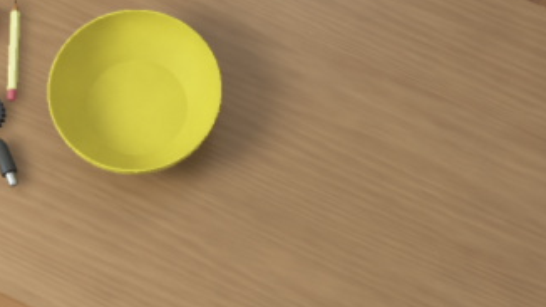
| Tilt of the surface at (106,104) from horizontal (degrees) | 0 deg |
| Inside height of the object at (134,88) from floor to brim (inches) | 1.9 inches |
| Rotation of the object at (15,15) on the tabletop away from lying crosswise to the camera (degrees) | 88 deg |
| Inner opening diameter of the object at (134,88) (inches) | 6.6 inches |
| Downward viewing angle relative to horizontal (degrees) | 70 deg |
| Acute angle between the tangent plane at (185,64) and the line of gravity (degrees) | 50 deg |
